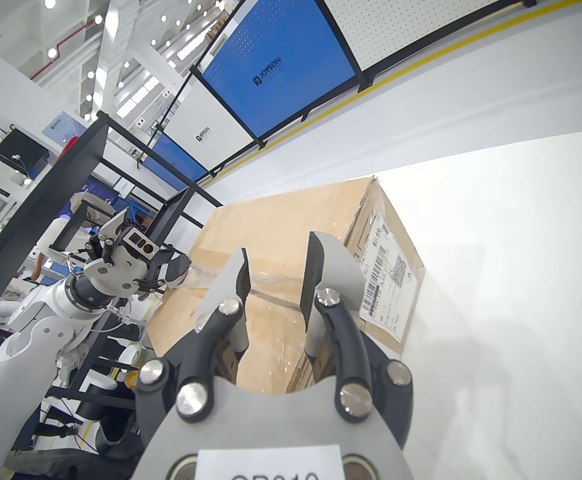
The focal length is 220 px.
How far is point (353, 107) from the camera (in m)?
1.807
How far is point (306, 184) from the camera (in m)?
1.593
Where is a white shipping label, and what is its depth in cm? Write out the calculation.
Location: (391, 280)
Edge pixels: (388, 229), (388, 332)
Size in the image = 332 - 229 = 103 px
Actual size: about 10.0 cm
Depth = focal length * actual size / size in the image = 220 * 10.0 / 103 = 21.4 cm
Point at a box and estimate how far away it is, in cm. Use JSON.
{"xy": [273, 227], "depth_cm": 23.9}
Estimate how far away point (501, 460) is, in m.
0.148
